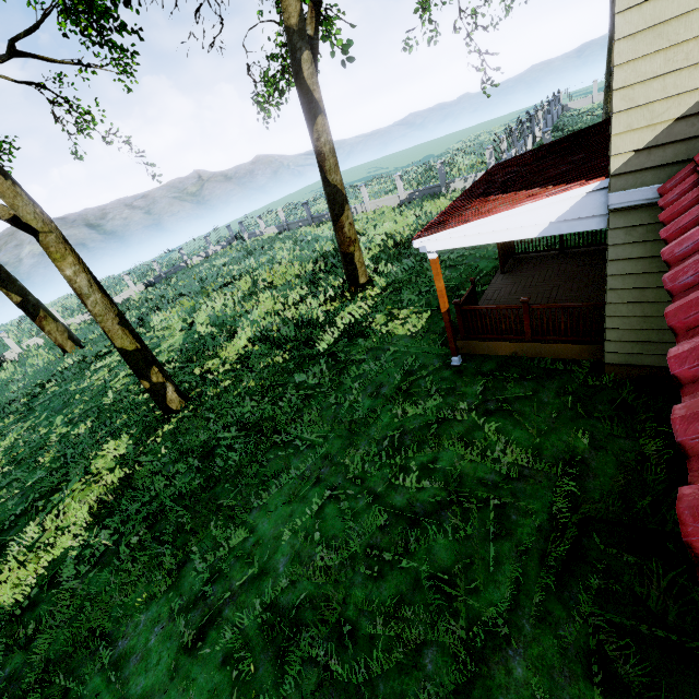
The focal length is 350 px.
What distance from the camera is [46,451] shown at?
38.5 ft

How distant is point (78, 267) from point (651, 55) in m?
12.1

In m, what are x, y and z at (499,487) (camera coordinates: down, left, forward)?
(2.17, -2.36, 5.48)

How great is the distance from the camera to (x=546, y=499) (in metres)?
5.09

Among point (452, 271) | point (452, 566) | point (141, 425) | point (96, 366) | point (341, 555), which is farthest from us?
point (96, 366)

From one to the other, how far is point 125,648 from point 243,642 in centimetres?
214

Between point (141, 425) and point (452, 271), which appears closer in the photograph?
point (141, 425)

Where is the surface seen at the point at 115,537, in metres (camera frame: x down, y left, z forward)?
(3.95, 4.91, 7.33)

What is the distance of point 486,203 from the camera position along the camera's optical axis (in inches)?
266

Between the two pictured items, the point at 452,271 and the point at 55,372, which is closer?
the point at 452,271

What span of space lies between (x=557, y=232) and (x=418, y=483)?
474 centimetres

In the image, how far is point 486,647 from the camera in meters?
3.96

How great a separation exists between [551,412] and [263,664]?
19.4 ft

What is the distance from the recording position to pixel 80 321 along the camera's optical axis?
94.8 feet

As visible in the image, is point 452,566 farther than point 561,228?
No

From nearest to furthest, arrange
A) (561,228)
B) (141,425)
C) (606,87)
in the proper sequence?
(561,228) < (141,425) < (606,87)

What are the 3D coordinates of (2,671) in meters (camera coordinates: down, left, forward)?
(5.23, 5.64, 5.69)

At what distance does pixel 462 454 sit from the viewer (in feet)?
20.4

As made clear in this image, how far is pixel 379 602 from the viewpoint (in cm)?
470

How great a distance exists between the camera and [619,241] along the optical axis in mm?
5215

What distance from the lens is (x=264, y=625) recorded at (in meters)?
4.94

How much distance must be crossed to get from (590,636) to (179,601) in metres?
5.59

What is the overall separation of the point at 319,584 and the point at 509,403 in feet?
15.2
